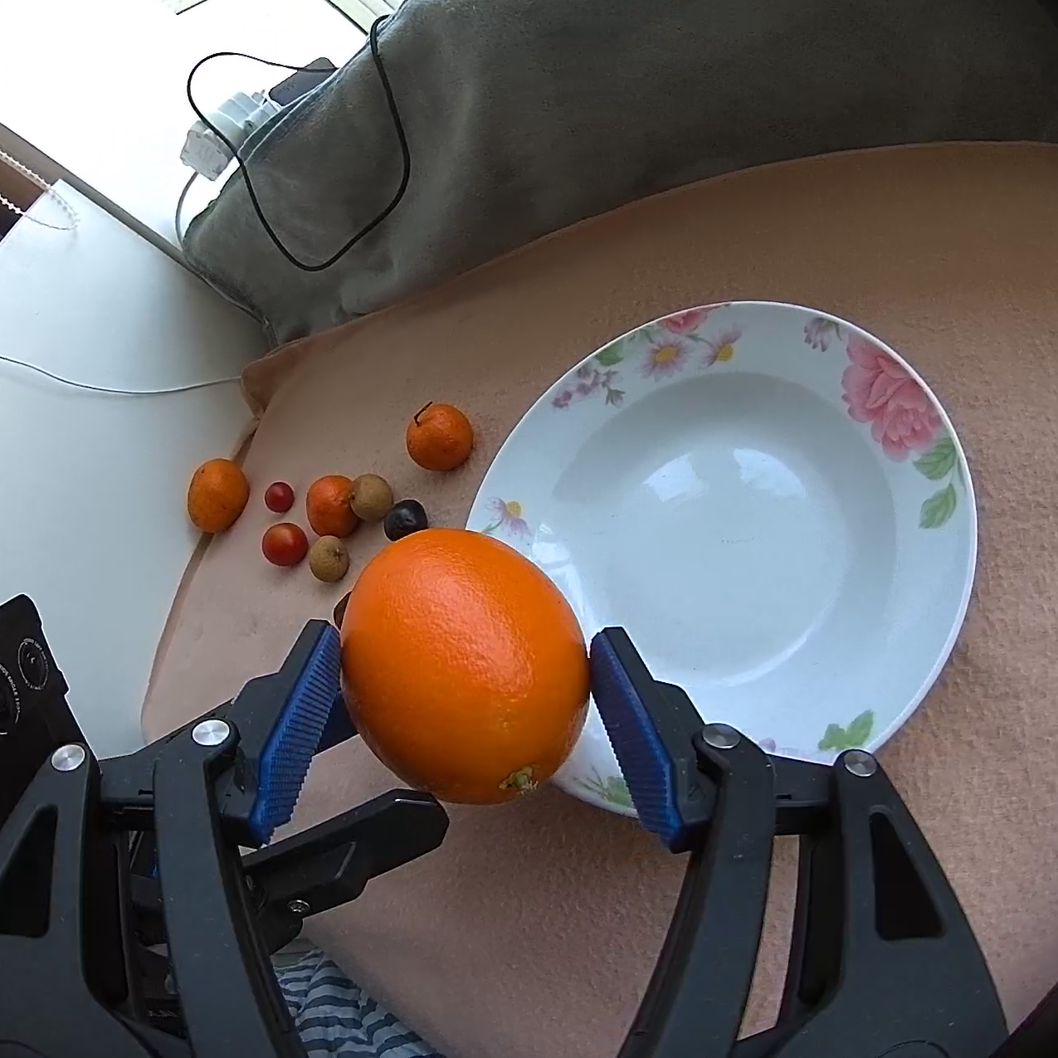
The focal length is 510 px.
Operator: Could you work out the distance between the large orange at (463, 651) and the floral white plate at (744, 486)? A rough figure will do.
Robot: ~0.12 m
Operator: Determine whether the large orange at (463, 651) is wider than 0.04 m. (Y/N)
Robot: Y
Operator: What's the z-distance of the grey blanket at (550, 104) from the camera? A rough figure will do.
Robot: ~0.21 m
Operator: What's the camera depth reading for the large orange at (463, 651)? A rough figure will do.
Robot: ~0.10 m
